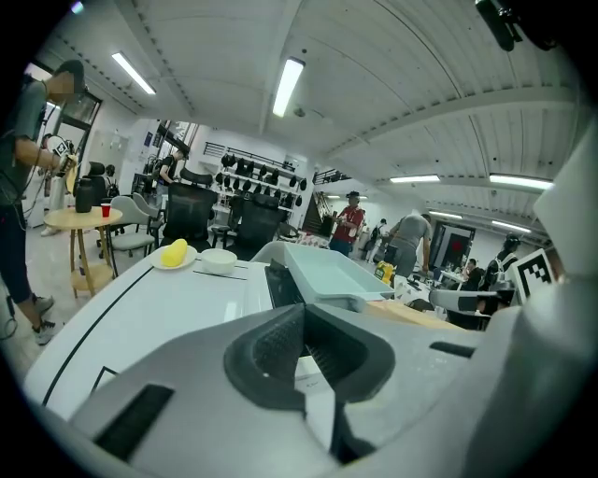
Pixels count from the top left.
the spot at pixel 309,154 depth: 365.3 centimetres
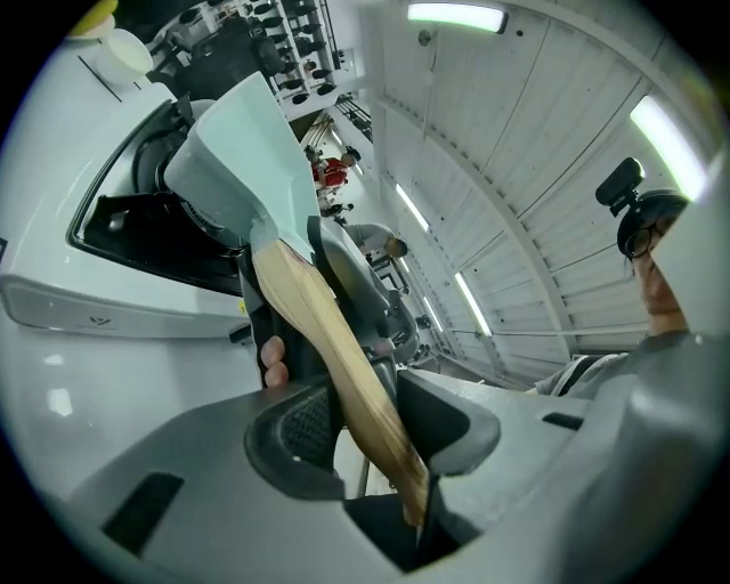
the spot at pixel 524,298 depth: 198.2 centimetres
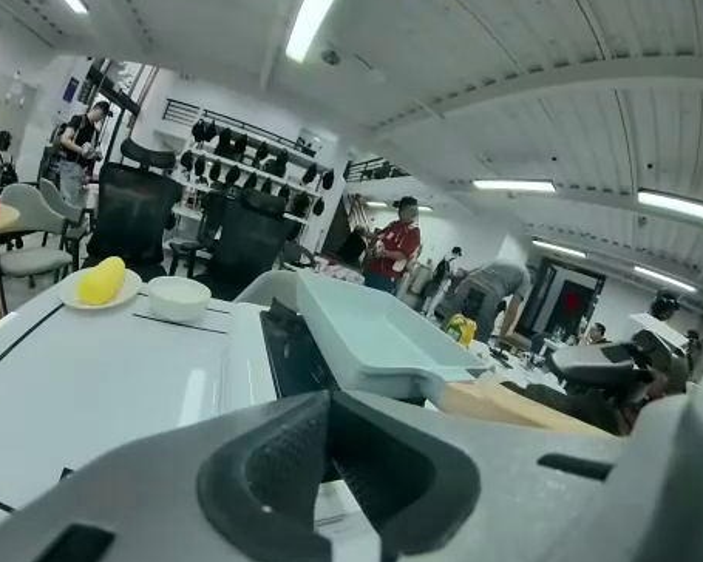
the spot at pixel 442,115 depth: 231.4 centimetres
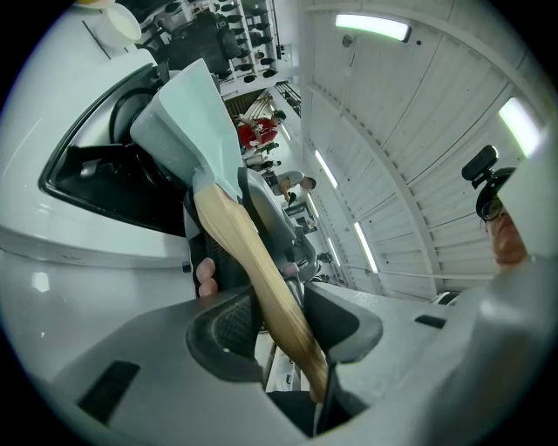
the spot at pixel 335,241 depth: 475.2 centimetres
